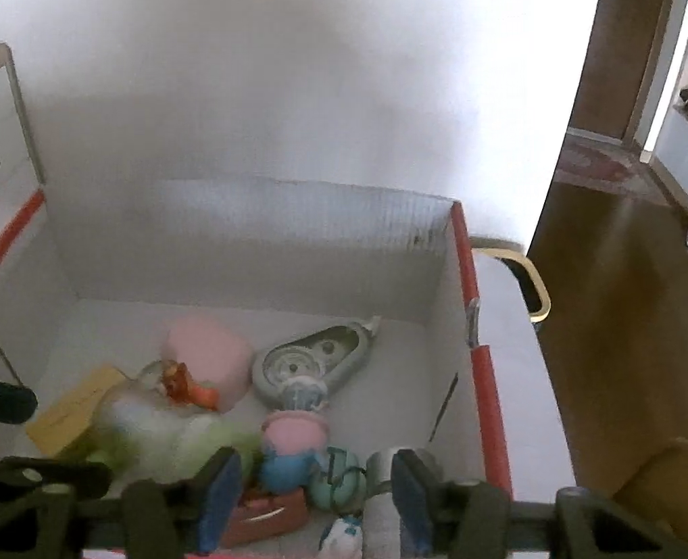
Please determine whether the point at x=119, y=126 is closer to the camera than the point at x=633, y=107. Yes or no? yes
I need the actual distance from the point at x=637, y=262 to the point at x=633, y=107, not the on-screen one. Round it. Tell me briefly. I get 121 centimetres.
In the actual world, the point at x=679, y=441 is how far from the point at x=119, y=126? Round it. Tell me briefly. Estimated: 119 centimetres.
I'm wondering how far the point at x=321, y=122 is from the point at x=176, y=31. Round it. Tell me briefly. Just about 37 centimetres.
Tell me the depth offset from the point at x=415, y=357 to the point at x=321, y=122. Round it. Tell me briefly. Looks like 72 centimetres.
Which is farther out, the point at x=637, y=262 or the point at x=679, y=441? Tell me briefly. The point at x=637, y=262 is further.
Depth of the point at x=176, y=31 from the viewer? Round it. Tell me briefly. 92 centimetres from the camera.
